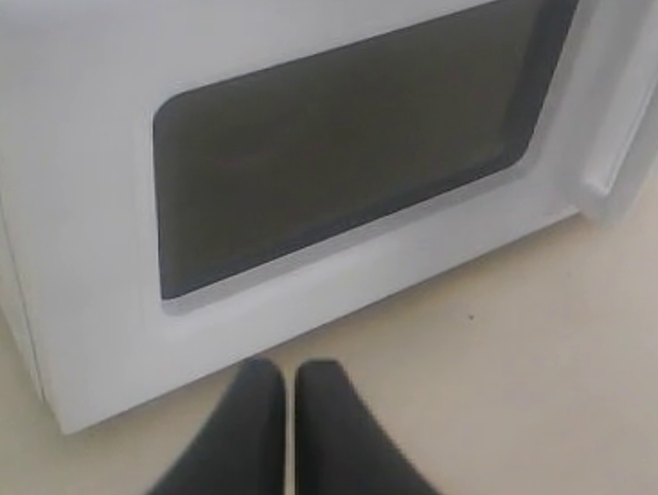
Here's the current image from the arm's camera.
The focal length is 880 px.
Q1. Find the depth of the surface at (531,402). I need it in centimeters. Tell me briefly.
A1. The surface at (531,402) lies at roughly 48.8 cm from the camera.

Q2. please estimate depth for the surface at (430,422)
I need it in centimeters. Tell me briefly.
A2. The surface at (430,422) is at a depth of 47.4 cm.

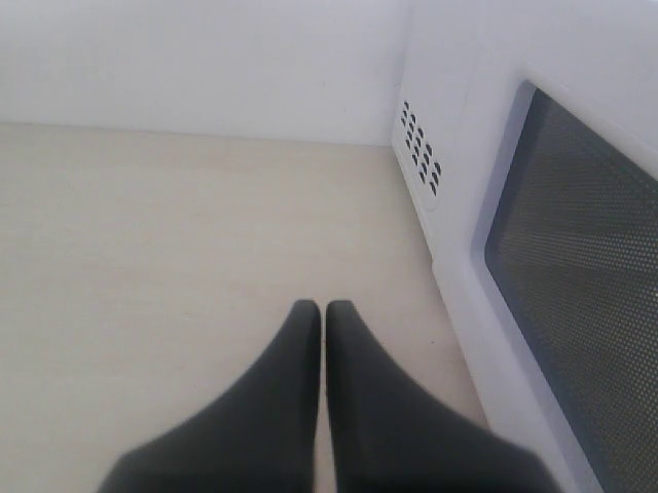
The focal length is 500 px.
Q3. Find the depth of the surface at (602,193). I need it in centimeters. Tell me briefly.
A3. The surface at (602,193) lies at roughly 22.8 cm from the camera.

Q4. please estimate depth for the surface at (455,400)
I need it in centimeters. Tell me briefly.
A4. The surface at (455,400) is at a depth of 34.3 cm.

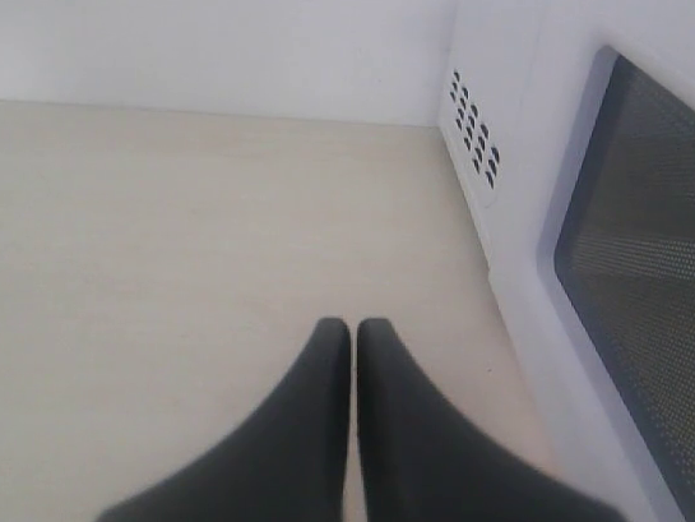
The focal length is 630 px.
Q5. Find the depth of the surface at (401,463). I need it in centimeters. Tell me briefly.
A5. The surface at (401,463) lies at roughly 6.7 cm from the camera.

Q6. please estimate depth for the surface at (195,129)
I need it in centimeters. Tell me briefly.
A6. The surface at (195,129) is at a depth of 64.8 cm.

